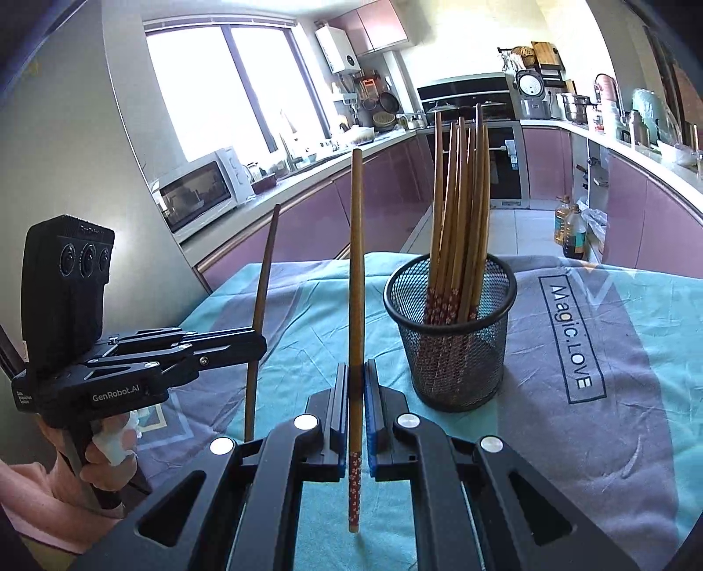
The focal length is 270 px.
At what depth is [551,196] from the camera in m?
1.68

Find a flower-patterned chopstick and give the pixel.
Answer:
(356, 307)

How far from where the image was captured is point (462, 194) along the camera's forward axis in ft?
0.55

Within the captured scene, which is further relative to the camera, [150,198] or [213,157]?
[213,157]

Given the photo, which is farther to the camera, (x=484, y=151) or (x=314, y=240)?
(x=314, y=240)

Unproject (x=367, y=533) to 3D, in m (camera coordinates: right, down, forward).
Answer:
(0.009, 0.151, 0.130)

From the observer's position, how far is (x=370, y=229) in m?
1.42

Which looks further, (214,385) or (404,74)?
(404,74)

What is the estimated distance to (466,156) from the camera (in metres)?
0.17

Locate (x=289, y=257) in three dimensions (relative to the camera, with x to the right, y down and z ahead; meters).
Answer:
(-0.231, -0.170, 0.949)

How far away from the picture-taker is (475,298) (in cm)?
17.2

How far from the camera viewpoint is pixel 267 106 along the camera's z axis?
4.857ft

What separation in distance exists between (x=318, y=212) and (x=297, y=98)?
1.50 meters

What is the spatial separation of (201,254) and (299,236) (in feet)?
1.35

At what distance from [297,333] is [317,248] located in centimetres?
81.4

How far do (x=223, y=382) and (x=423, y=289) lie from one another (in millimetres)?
250

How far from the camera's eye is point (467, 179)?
170 mm

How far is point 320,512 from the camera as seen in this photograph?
0.15 meters
